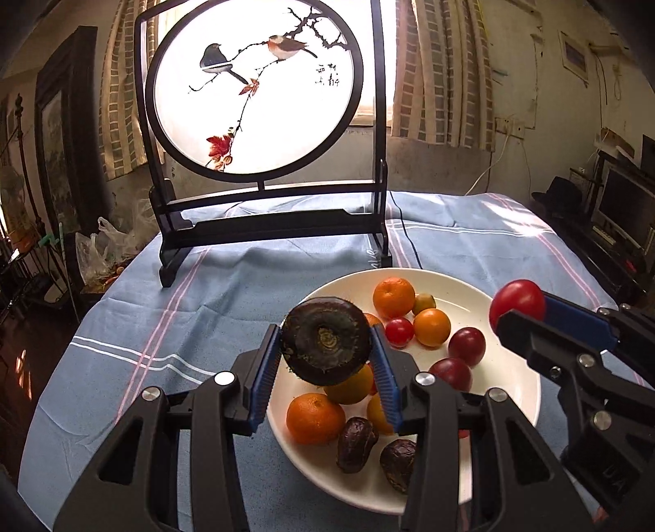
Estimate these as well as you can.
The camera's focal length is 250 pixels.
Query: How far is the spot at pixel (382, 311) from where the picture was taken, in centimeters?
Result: About 25.1 cm.
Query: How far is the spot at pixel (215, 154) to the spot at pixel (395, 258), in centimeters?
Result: They're about 30.0 cm apart.
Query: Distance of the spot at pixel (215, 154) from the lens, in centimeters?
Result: Roughly 29.8 cm.
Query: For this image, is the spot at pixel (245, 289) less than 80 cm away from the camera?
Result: Yep
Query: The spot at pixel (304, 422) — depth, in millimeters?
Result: It's 147 mm away.
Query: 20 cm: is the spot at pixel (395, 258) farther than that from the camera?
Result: Yep
